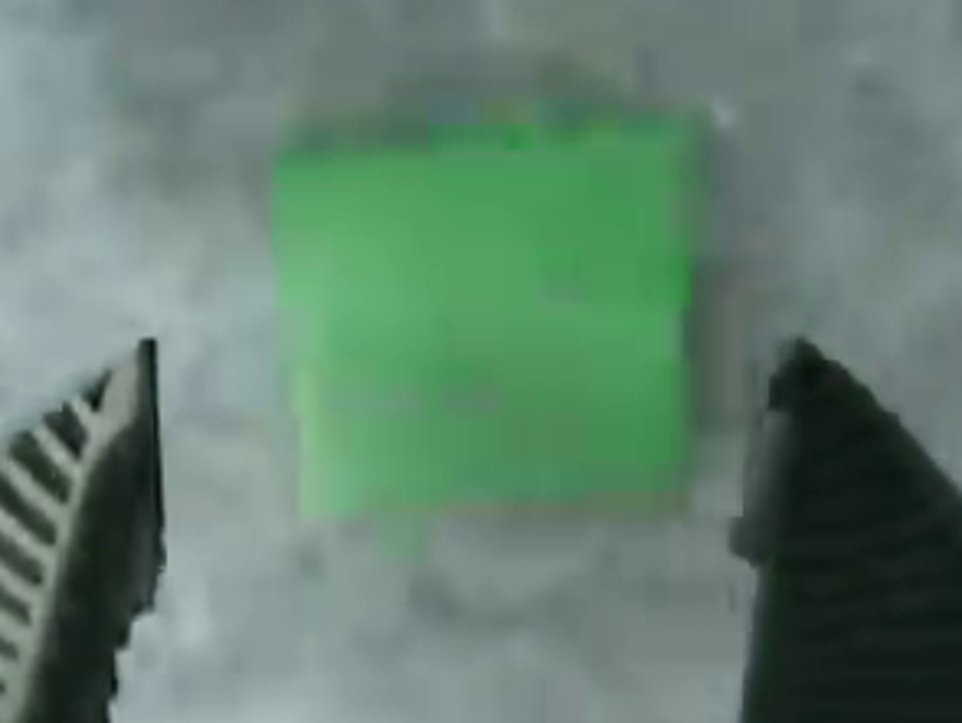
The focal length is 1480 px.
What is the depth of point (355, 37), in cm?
14.8
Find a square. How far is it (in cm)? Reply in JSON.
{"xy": [489, 282], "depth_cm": 14.4}
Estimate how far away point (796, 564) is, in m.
0.096
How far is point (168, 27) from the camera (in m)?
0.148
